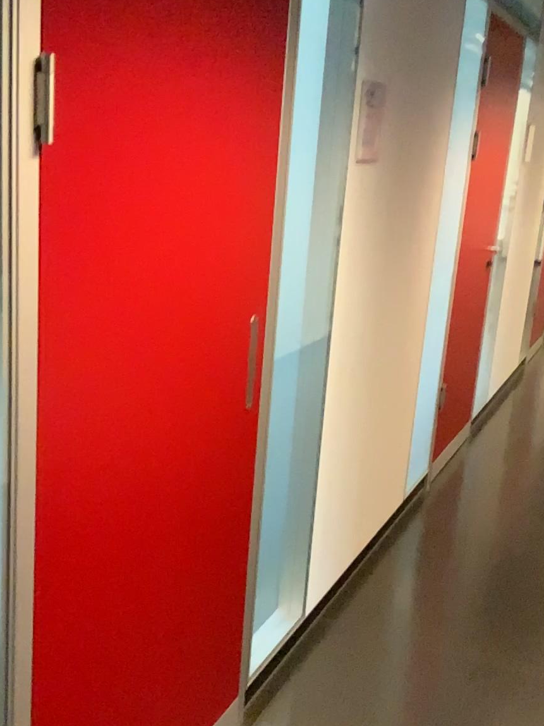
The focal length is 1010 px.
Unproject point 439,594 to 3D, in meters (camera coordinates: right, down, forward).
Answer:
(0.61, 0.84, 3.60)

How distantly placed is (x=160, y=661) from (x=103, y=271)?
0.92 metres

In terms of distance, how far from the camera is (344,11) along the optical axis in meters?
2.81

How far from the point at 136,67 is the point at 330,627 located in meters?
2.12

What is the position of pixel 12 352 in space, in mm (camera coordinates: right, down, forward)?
(-384, -15, 1510)

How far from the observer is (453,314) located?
4684mm

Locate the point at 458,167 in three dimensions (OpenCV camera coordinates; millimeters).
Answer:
(787, -821, 4271)

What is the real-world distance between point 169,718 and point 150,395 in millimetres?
813

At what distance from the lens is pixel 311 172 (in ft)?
9.36

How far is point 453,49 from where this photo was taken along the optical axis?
3.85 metres

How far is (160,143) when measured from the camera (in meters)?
1.83

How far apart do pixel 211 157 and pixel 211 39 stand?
22 cm

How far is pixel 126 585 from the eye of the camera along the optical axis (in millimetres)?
1970

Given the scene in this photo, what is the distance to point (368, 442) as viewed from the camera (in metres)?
3.52

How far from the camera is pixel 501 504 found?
4.59m

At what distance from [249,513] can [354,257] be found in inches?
36.6

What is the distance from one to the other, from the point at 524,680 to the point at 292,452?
102 centimetres

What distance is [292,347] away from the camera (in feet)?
9.40
